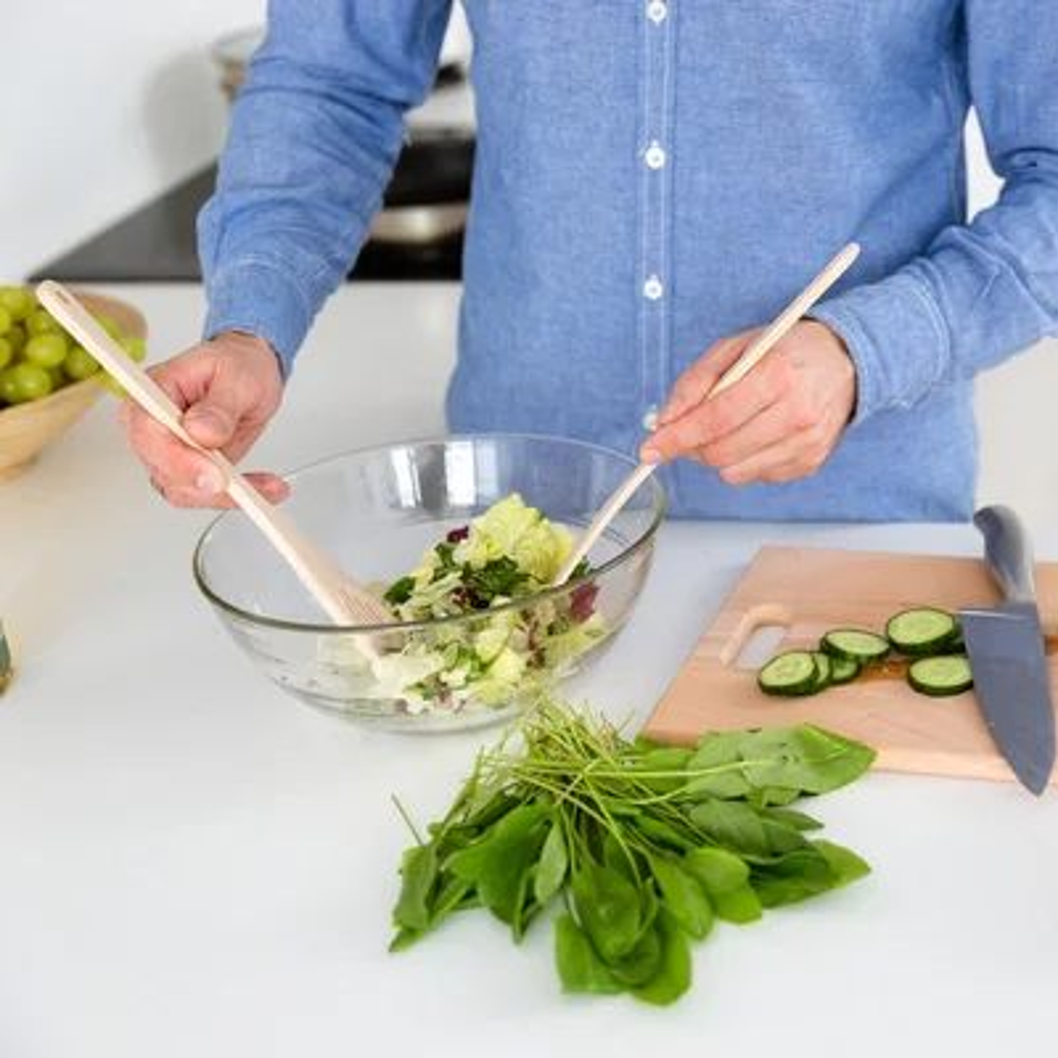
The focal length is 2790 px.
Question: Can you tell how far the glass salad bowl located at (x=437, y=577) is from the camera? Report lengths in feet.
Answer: About 4.8 feet.

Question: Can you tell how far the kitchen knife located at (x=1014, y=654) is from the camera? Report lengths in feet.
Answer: About 4.7 feet.

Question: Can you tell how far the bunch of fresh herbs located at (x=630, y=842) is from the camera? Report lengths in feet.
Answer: About 4.3 feet.

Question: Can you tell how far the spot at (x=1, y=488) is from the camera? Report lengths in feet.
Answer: About 5.9 feet.

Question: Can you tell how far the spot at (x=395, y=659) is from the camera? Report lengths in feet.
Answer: About 4.6 feet.

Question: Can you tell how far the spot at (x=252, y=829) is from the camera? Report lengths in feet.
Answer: About 4.5 feet.

